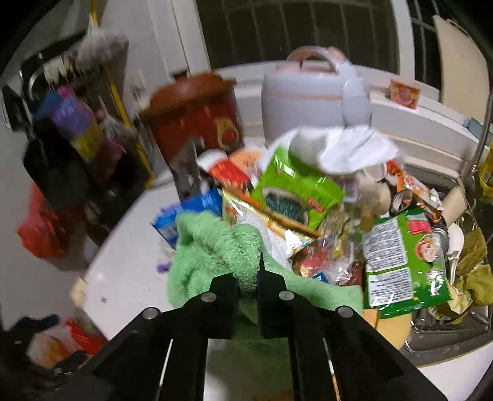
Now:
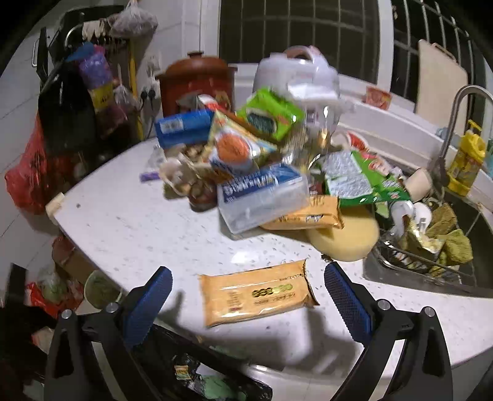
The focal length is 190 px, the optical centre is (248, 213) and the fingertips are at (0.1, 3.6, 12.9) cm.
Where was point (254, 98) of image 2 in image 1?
[270, 165]
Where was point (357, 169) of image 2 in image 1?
[402, 258]
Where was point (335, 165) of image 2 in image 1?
[379, 252]
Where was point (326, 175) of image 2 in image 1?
[368, 266]
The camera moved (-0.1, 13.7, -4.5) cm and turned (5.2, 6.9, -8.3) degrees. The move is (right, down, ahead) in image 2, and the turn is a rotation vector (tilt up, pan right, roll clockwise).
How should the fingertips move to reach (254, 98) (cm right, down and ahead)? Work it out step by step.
In image 1: (270, 165)
Lens distortion: too large to triangulate
Depth by eye ≈ 23.1 cm
Right of the camera ≈ 0.9 cm
Down from the camera ≈ -16.3 cm
Offset = (right, down, depth) − fingertips = (0.9, -16.3, 23.1) − (0.1, 3.6, 12.9) = (0.8, -19.9, 10.2) cm
Between the fingers? no
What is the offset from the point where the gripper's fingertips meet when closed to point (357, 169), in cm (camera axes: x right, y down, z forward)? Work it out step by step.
In image 1: (402, 258)
Lens distortion: too large to triangulate
Depth by eye ≈ 20.6 cm
Right of the camera ≈ 13.8 cm
Down from the camera ≈ -5.6 cm
Offset = (right, down, depth) − fingertips = (13.8, -5.6, 20.6) − (0.1, 3.6, 12.9) = (13.7, -9.2, 7.7) cm
Between the fingers? no
